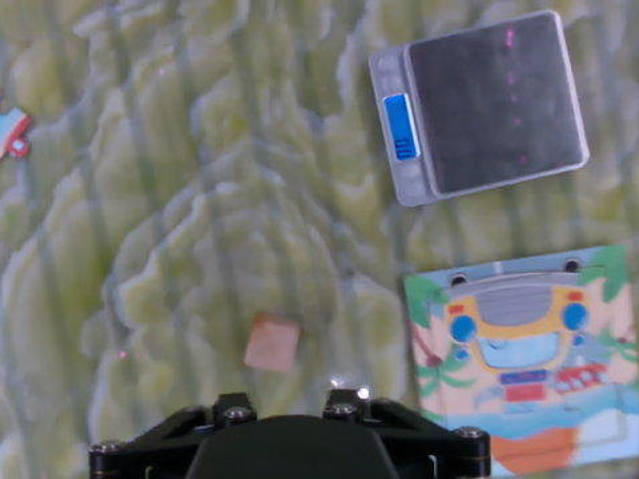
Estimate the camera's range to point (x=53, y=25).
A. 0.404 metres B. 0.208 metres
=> A
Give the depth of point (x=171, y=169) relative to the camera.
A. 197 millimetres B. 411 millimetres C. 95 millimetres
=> B
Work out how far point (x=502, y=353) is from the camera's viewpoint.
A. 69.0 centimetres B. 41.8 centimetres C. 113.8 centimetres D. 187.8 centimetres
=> B
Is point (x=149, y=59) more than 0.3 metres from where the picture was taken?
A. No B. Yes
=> B
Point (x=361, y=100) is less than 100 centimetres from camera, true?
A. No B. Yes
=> B
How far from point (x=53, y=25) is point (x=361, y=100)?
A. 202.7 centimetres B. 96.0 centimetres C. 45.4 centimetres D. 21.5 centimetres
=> D
